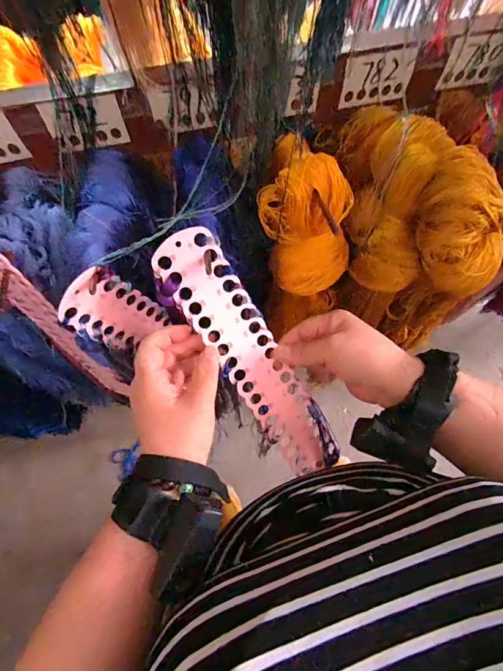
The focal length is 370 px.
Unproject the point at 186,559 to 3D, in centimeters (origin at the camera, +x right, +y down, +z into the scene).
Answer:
(-4.7, 16.3, 26.7)

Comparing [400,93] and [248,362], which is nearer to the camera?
[248,362]

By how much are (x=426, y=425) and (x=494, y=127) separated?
0.317 m

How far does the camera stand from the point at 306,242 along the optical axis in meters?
0.400

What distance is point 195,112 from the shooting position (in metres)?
0.383

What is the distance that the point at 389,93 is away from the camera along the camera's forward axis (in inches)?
16.09

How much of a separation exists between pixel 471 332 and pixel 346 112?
5.307ft

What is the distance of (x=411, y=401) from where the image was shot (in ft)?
1.047

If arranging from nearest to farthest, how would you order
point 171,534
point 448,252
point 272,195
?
1. point 171,534
2. point 448,252
3. point 272,195

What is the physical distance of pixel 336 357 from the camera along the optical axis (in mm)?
335

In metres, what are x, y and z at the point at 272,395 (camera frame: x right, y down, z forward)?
(0.022, 0.061, 0.375)

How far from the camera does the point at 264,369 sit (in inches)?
14.44

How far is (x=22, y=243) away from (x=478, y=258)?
0.436m

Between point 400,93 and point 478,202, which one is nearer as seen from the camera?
point 478,202

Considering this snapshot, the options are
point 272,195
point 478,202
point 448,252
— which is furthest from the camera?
point 272,195

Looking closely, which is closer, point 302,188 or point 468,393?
point 468,393

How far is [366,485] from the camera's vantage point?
337 millimetres

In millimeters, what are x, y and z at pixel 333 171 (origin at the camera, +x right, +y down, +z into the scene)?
(79, -157, 353)

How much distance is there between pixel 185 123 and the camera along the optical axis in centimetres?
38.2

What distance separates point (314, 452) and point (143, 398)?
200 millimetres

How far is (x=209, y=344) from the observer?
340mm

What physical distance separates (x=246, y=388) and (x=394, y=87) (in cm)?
36.5

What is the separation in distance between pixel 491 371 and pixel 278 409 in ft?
5.800
